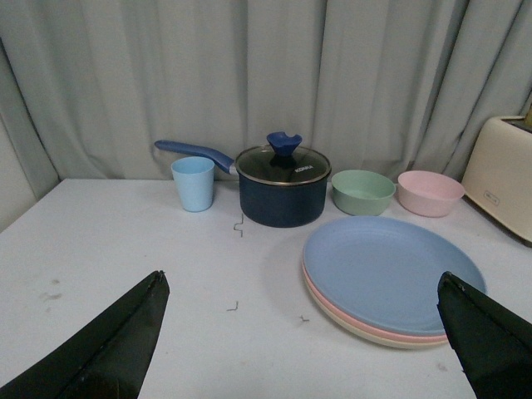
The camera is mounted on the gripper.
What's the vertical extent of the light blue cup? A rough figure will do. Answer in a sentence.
I'd say 0.09 metres.
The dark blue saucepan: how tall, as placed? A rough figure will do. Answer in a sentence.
It stands 0.13 metres high.
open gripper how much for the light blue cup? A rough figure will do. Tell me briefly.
Roughly 0.06 metres.
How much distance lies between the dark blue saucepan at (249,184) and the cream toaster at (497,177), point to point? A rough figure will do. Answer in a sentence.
The distance is about 0.44 metres.
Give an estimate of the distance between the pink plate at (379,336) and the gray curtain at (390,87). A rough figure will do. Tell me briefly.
About 0.45 metres apart.
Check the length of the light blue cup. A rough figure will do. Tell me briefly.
Maybe 0.10 metres.
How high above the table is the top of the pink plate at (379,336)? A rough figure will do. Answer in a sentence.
Its top is 0.03 metres up.
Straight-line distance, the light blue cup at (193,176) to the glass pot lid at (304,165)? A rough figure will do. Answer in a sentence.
I get 0.19 metres.
